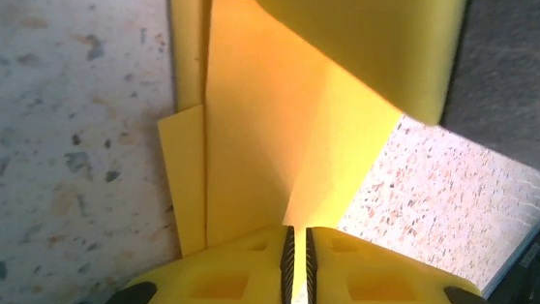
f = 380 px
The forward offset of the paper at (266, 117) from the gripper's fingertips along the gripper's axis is 0.7cm.
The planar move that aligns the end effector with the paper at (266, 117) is 0.8cm to the left and 3.2cm up.
